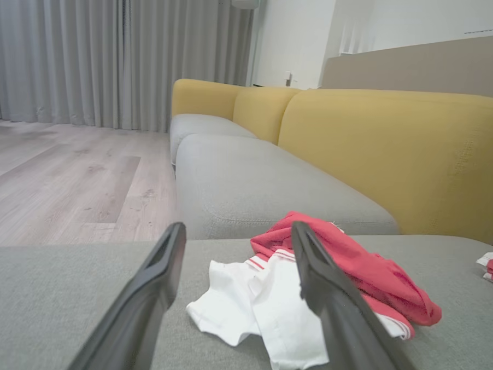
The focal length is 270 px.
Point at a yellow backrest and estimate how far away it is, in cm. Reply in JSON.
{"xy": [432, 151], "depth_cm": 69.4}
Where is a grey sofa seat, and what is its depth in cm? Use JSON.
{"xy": [245, 182], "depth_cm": 74.3}
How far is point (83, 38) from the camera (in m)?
2.847
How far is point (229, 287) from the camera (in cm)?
28.8
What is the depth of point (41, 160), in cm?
181.3
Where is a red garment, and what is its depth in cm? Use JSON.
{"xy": [379, 277], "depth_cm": 28.3}
